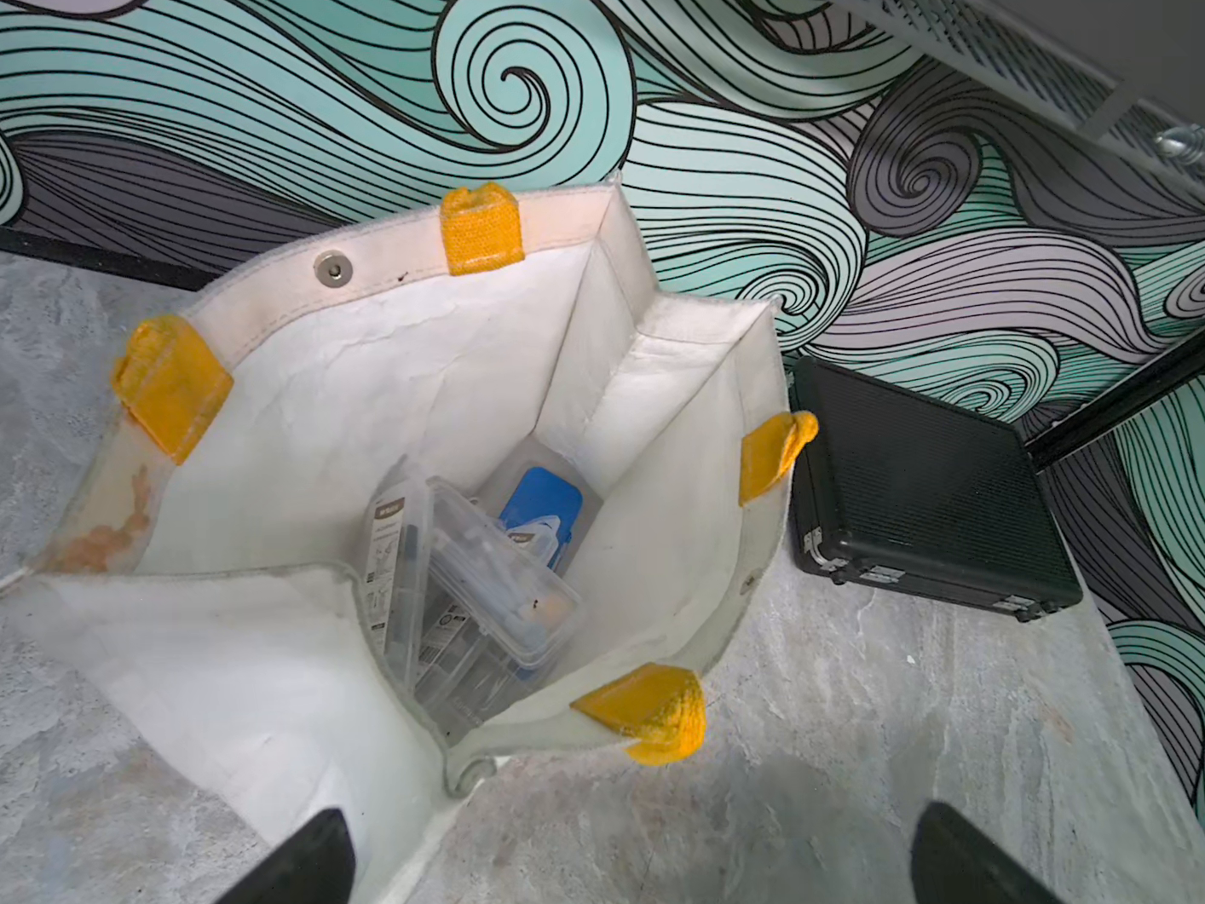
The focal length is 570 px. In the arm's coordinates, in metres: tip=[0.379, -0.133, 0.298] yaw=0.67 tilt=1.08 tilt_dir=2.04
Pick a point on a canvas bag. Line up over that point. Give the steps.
Canvas bag: at (321, 391)
Spot straight below the gripper: (451, 875)
Error right in the picture ≈ -0.103 m
Error up in the picture ≈ 0.173 m
Picture right, in the arm's axes = (cos(yaw), sin(yaw)) = (cos(0.67), sin(0.67)) = (0.784, 0.621)
Picture up, in the arm's axes = (-sin(yaw), cos(yaw)) = (-0.621, 0.784)
Move = error right × picture right + error up × picture up = -0.103 × (0.784, 0.621) + 0.173 × (-0.621, 0.784) = (-0.188, 0.072) m
Goal = tip + move = (0.379, -0.133) + (-0.188, 0.072) = (0.191, -0.061) m
Length of the move = √((-0.188)² + 0.072²) = 0.201 m
Already lined up (within 0.02 m)? 0.201 ≥ 0.02, so no
